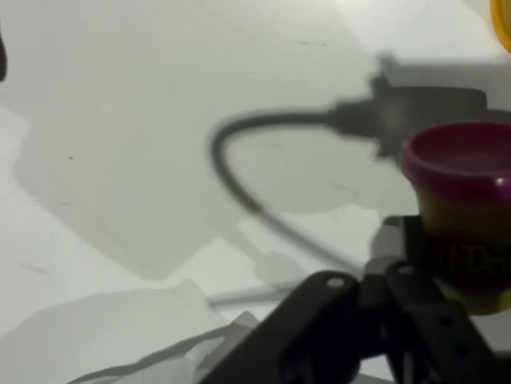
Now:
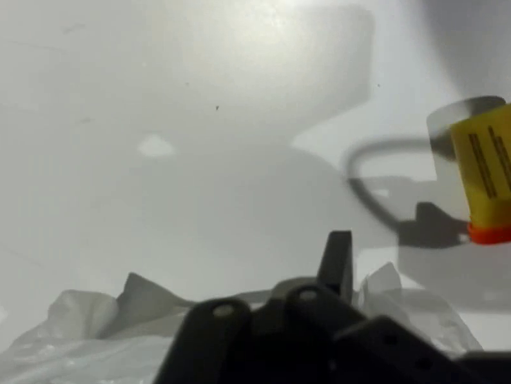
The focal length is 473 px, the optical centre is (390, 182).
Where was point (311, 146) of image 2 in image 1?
hidden
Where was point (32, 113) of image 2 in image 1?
[197, 116]
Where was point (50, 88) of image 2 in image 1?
[233, 100]
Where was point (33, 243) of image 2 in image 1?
[127, 245]
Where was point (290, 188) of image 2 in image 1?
hidden
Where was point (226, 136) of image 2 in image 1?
hidden
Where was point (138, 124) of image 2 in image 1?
[317, 179]
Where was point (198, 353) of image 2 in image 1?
on the gripper
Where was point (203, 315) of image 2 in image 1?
on the gripper
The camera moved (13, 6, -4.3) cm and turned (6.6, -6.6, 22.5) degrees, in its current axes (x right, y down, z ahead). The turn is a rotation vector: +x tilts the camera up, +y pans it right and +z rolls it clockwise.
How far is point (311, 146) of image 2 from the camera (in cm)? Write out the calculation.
Same point in image 1: hidden, so can't triangulate
Depth by eye ≈ 24.9 cm
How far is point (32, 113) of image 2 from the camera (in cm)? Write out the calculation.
Same point in image 1: (197, 116)
Lens distortion: small
Corrected for the turn = (197, 116) rotated by (-6.6, 6.6, -22.5) degrees = (257, 236)
Shift in x = 257 − 32 = 225 px
Pixels from centre = 257 − 390 = -133 px
Depth = (focal length × move right − pixels from centre × move ahead) / shift = (473 × 13 − (-133) × (-4.3)) / 225 = (6149 − 571.9) / 225 = 5577.1 / 225 = 24.8 cm
